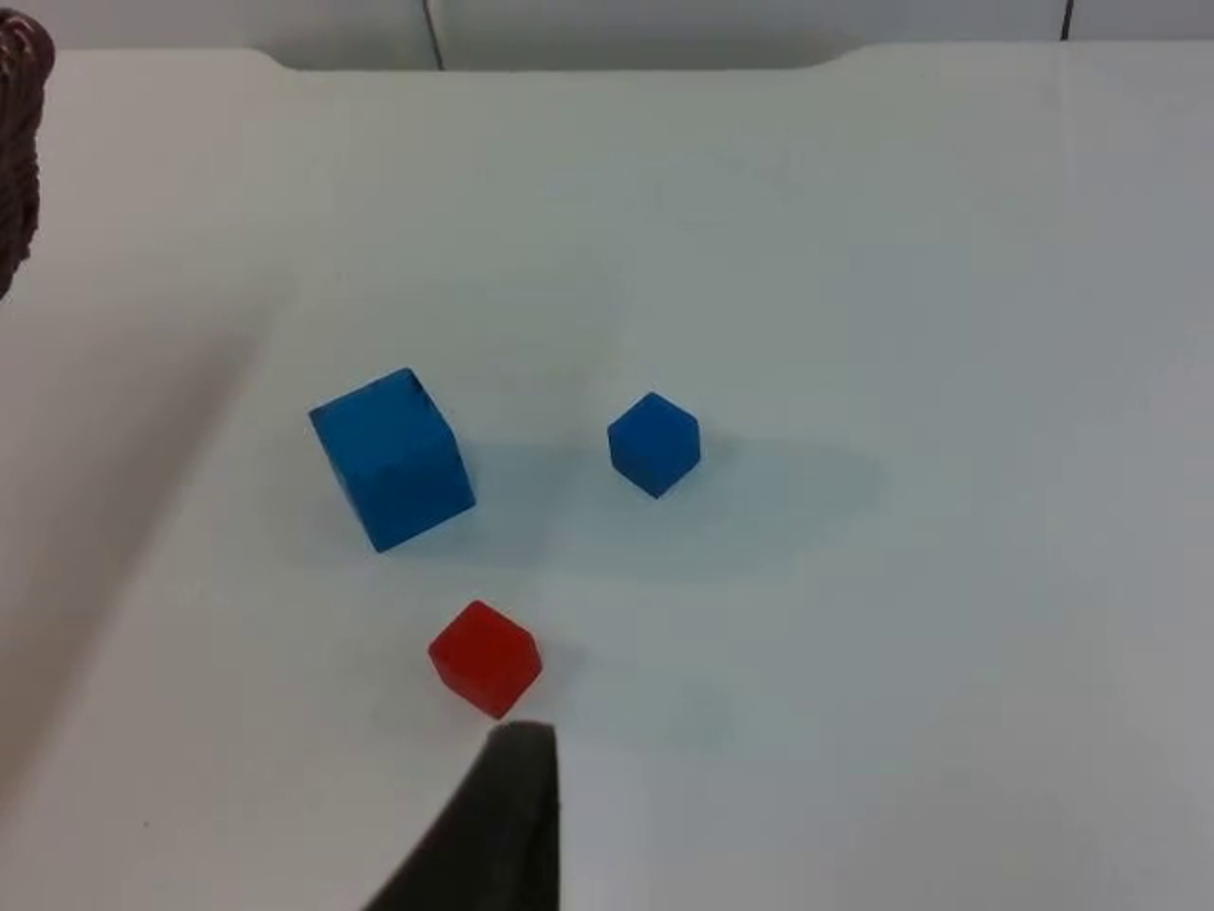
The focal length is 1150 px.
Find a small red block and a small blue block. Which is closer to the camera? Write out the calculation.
Small red block: pixel (486, 655), depth ≈ 43.5 cm
Small blue block: pixel (386, 435), depth ≈ 48.2 cm
Compare the depths: 43.5 < 48.2
Closer to the camera: small red block
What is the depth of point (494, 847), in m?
0.089
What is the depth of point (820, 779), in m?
0.416
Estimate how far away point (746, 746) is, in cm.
42.7
